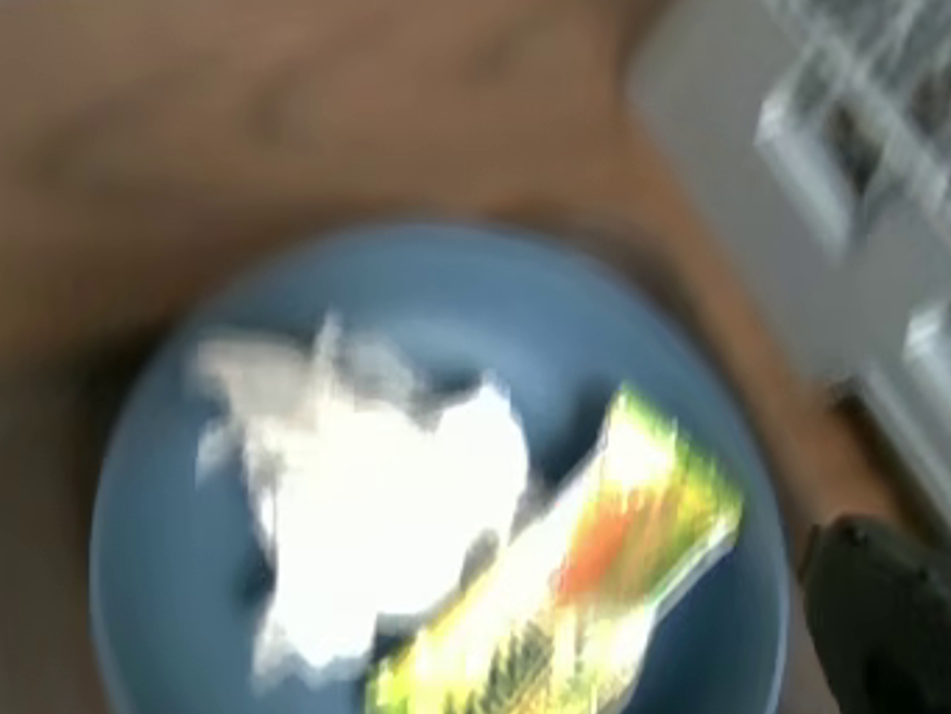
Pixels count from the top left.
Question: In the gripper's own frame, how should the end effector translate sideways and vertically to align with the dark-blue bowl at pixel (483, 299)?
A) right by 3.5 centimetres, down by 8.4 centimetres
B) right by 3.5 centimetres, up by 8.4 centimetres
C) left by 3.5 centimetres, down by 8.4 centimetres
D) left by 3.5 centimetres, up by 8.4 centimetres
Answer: A

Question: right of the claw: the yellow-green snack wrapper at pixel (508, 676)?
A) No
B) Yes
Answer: B

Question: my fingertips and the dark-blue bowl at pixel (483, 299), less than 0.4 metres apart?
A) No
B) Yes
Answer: B

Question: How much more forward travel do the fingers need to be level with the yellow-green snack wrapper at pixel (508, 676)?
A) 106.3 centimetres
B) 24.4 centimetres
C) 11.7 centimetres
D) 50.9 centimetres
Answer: C

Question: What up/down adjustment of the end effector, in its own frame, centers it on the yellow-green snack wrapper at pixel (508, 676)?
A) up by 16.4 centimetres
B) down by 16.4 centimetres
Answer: B

